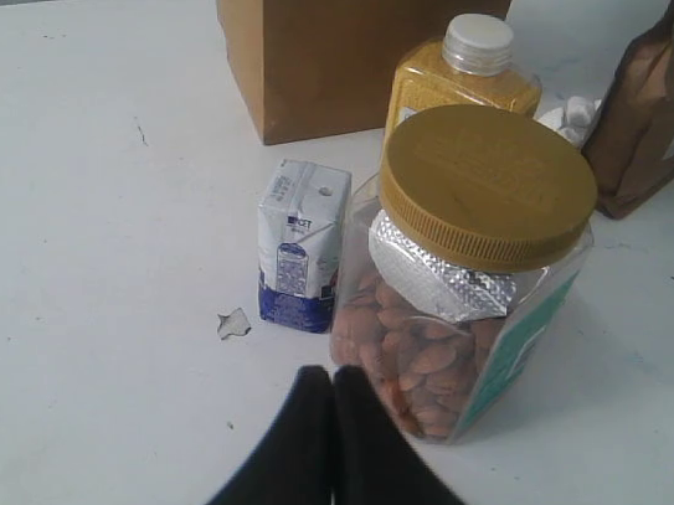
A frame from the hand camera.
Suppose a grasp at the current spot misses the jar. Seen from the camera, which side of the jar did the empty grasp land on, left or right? Left.
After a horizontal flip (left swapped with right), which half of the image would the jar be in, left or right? Left.
